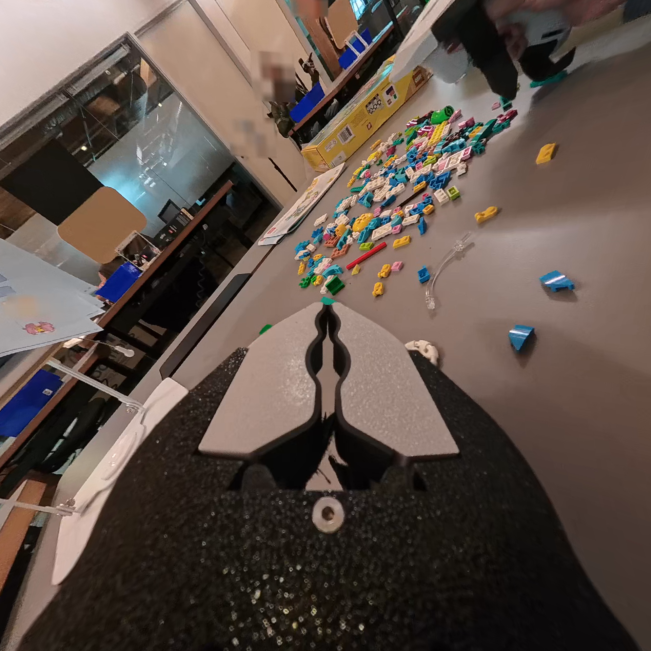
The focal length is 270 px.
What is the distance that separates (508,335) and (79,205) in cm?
179.8

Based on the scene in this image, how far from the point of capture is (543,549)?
49 millimetres

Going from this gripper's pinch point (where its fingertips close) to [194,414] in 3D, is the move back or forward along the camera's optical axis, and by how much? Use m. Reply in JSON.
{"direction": "back", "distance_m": 0.072}

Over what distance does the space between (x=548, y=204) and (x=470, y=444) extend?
0.189 m

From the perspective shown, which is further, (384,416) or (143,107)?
(143,107)

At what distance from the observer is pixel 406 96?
56.6 centimetres

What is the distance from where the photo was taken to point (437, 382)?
0.272ft

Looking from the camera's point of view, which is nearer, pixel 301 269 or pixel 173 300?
pixel 301 269

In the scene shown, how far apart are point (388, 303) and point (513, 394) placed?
112mm

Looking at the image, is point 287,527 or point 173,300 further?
point 173,300

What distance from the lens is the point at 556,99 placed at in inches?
9.44

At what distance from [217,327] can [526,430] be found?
0.450 metres

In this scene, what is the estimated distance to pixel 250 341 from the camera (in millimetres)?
349

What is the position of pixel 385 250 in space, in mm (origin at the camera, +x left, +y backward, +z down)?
(-59, -271, -74)

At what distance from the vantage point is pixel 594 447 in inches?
3.86

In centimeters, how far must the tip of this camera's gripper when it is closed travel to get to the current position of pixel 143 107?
451.3

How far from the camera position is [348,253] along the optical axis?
1.056 feet

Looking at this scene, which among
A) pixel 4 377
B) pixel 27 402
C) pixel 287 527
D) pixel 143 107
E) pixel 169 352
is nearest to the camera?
pixel 287 527

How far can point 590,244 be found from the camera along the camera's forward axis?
143 millimetres

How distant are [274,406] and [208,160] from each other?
4484mm

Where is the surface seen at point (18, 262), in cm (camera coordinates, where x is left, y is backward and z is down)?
(39.9, -35.6, -8.1)

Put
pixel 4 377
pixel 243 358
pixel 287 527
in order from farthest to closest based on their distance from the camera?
pixel 4 377 → pixel 243 358 → pixel 287 527

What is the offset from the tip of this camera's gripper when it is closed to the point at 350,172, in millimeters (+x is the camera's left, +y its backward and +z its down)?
(-46, -378, -283)

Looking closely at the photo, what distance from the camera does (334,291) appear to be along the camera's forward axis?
0.280 meters

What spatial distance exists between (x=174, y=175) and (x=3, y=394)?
13.237ft

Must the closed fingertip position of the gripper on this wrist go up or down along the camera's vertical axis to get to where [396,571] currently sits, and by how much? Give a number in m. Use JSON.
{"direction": "down", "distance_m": 0.048}

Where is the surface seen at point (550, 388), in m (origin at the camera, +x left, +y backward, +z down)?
(-0.097, -0.117, 0.027)
